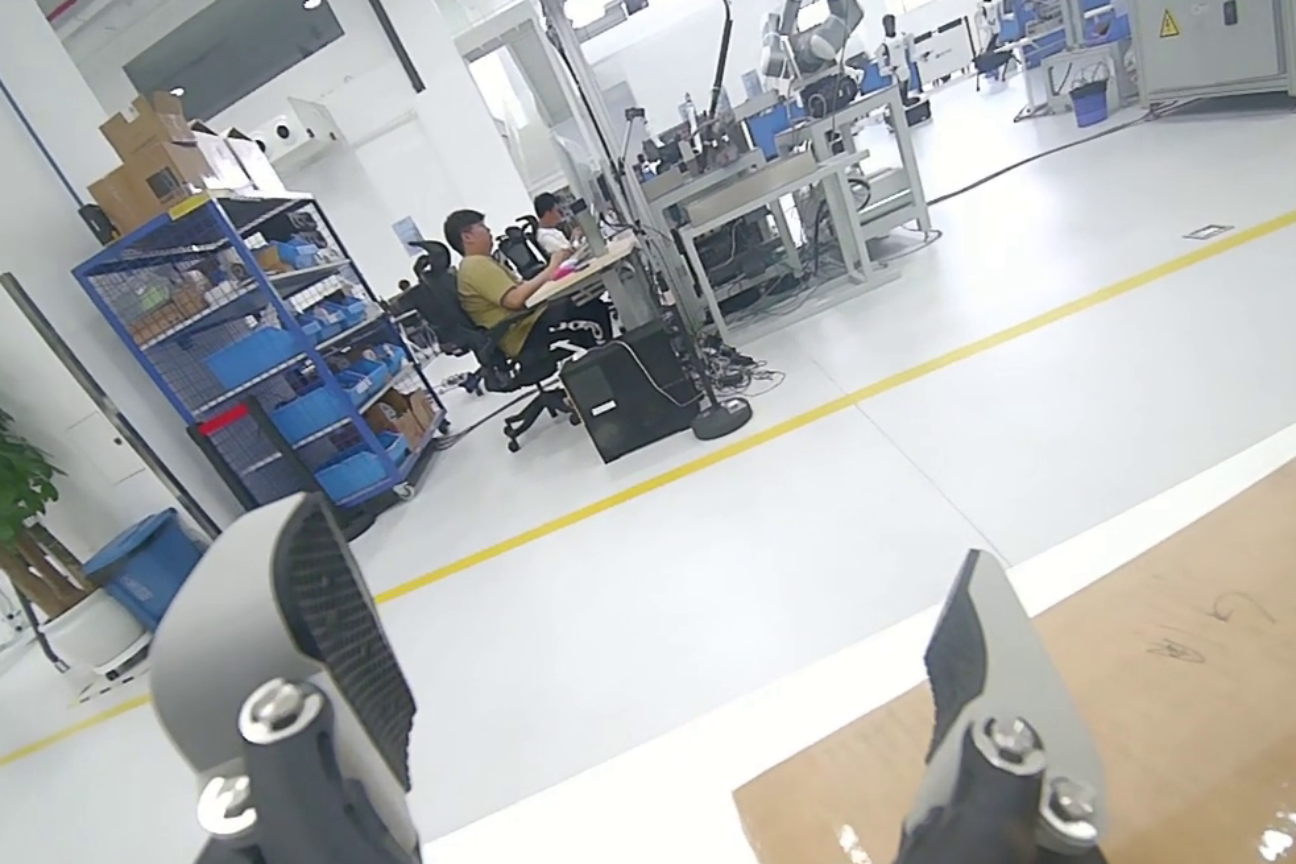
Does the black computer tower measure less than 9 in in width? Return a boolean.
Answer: false
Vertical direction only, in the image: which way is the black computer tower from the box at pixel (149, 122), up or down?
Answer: down
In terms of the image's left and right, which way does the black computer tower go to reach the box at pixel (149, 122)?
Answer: left
